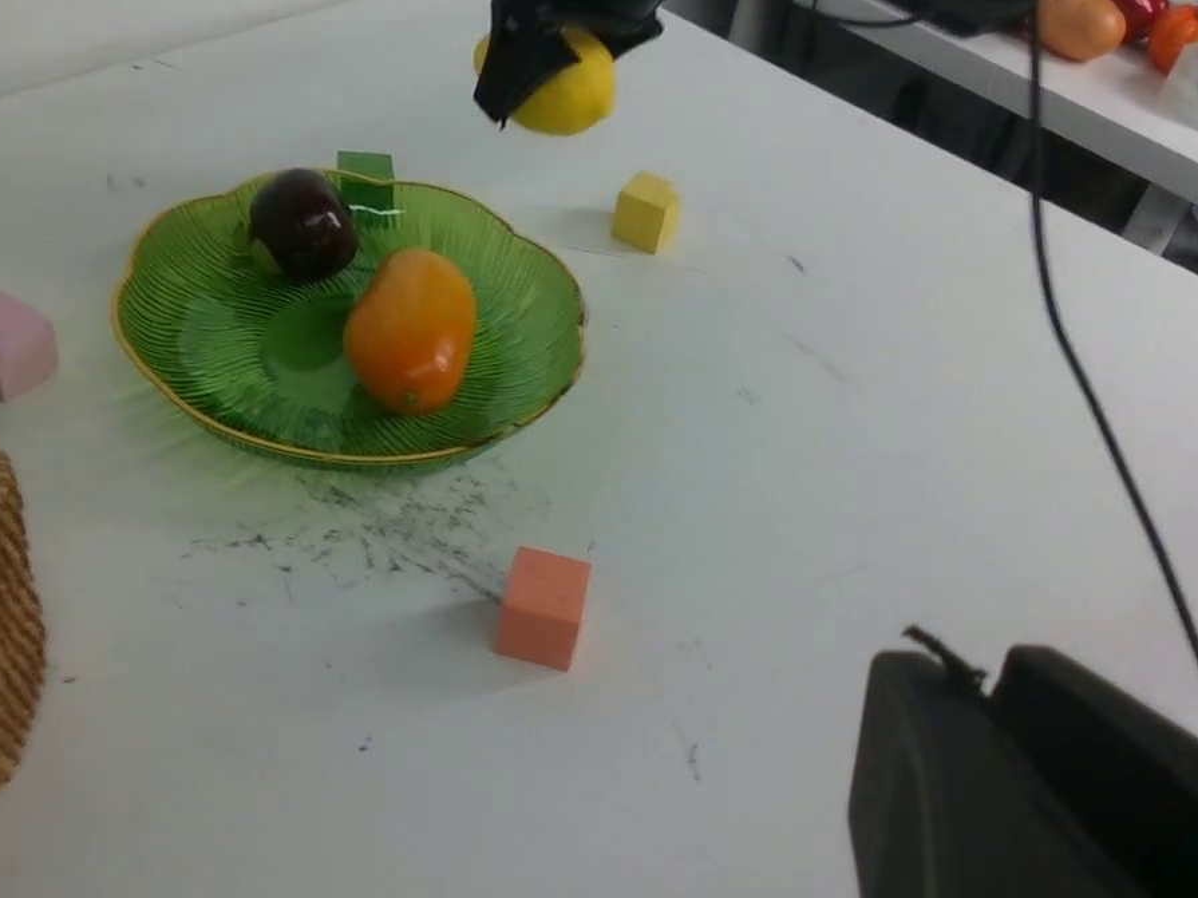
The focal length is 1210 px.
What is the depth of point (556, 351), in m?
0.647
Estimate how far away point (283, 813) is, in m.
0.471
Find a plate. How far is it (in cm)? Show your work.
Pixel: (228, 331)
Endpoints: (118, 288), (583, 355)
Apparent span = sqrt((583 - 118)**2 + (355 - 288)**2) = 470 px
Physical span ~ 24.4 cm
Distance from the camera = focal length * physical span / apparent span = 1210 * 24.4 / 470 = 62.8 cm
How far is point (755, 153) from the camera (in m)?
0.894
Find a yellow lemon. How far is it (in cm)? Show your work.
Pixel: (566, 106)
Endpoints: (549, 134), (602, 44)
Apparent span = sqrt((602 - 549)**2 + (134 - 44)**2) = 104 px
Physical span ~ 5.6 cm
Distance from the camera = focal length * physical span / apparent span = 1210 * 5.6 / 104 = 65.2 cm
